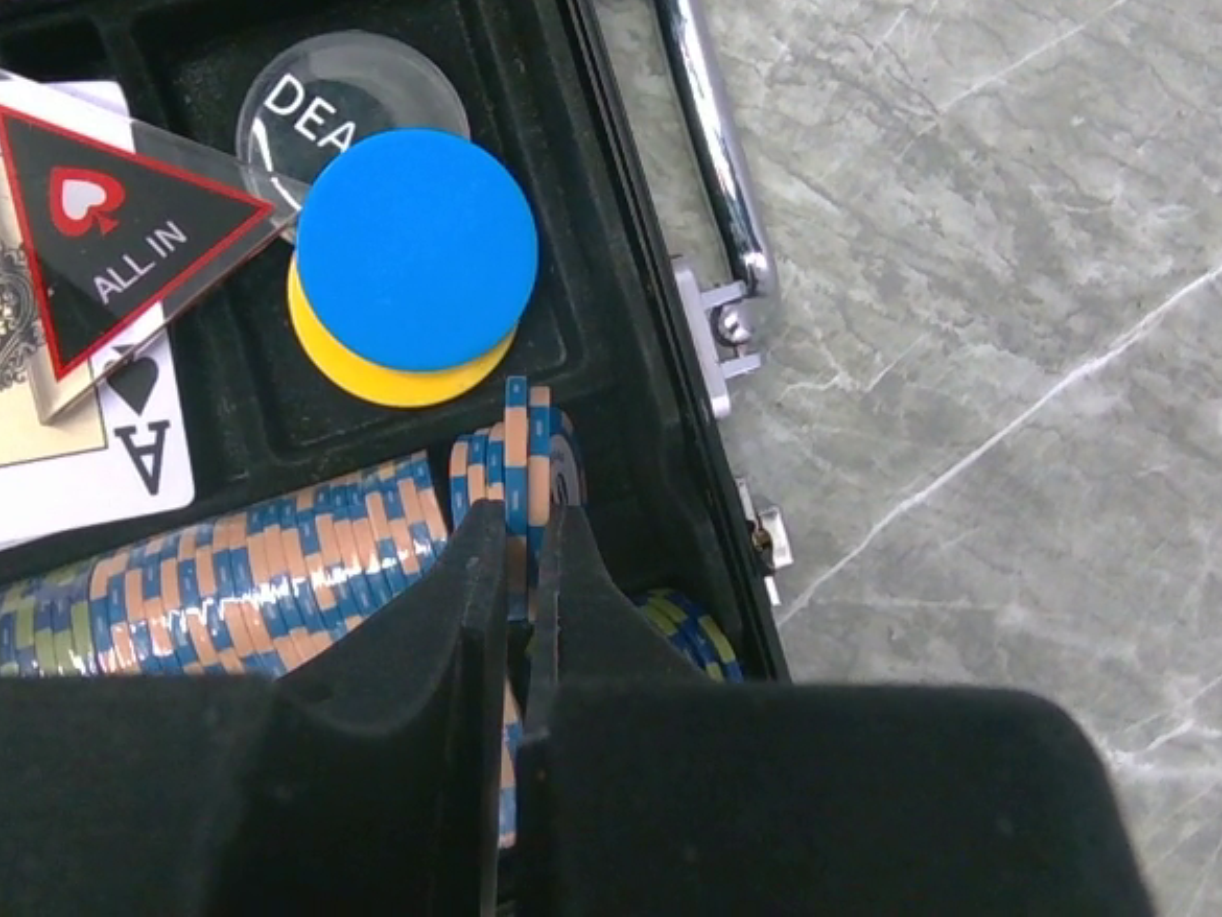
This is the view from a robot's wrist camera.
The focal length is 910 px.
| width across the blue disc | 49 millimetres. |
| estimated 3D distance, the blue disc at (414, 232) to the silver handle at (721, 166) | 74 millimetres. |
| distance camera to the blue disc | 185 millimetres. |
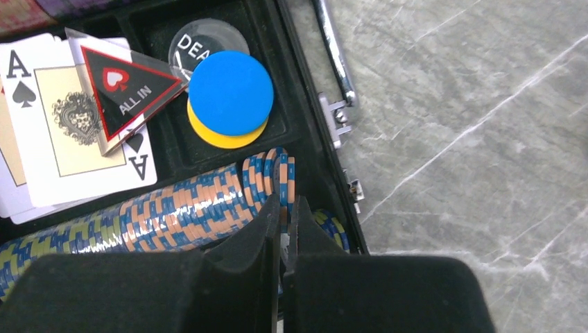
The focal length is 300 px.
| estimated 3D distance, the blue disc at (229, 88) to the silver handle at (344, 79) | 76 millimetres. |
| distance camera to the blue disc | 177 millimetres. |
